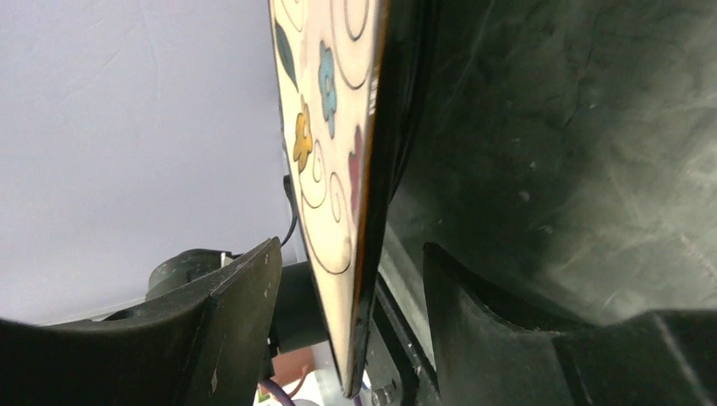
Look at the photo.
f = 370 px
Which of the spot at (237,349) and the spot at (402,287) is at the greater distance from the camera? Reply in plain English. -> Between the spot at (237,349) and the spot at (402,287), the one lying at greater depth is the spot at (402,287).
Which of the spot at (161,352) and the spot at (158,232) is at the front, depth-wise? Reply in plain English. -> Of the two, the spot at (161,352) and the spot at (158,232), the one nearest the camera is the spot at (161,352).
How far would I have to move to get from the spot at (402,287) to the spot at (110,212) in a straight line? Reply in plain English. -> The actual distance between the spot at (402,287) and the spot at (110,212) is close to 46.4 centimetres.
